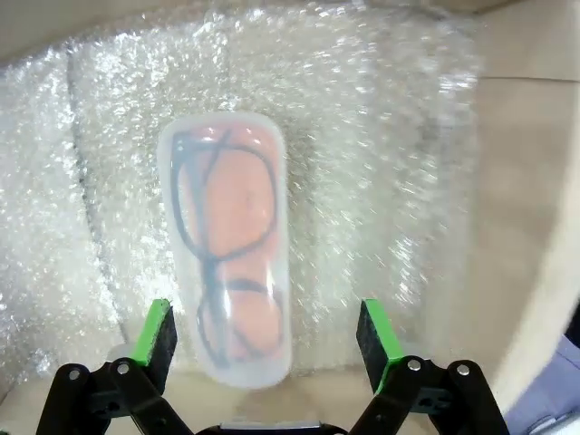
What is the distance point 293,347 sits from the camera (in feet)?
0.690

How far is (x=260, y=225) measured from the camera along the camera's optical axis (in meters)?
0.165

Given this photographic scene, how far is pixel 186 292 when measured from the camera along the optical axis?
19.7cm

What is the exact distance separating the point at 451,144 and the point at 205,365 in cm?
20.8

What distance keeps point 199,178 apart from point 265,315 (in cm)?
8.7

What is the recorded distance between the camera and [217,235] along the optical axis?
0.541 ft

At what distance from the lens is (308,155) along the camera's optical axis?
6.60 inches

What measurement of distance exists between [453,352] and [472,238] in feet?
0.236

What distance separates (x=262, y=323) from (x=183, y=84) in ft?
0.459

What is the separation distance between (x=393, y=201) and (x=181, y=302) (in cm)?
14.5

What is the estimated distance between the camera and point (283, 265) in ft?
0.575

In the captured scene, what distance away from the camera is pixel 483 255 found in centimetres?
14.4

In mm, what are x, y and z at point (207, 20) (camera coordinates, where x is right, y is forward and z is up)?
(-40, 134, 98)

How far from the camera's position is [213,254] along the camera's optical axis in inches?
6.62

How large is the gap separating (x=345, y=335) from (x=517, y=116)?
17.1 centimetres

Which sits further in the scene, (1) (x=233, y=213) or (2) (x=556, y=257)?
(1) (x=233, y=213)

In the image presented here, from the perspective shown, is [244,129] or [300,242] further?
[300,242]

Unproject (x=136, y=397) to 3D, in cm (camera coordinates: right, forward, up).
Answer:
(-4.2, 7.4, -4.8)

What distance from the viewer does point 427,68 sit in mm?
142

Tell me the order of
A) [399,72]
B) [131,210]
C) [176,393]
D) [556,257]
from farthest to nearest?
[176,393] > [131,210] > [399,72] > [556,257]

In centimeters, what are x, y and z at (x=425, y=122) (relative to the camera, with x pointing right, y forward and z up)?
(6.9, 15.4, 5.2)

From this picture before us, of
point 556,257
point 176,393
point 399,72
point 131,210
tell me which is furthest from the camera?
point 176,393

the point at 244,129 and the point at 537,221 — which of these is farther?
the point at 244,129
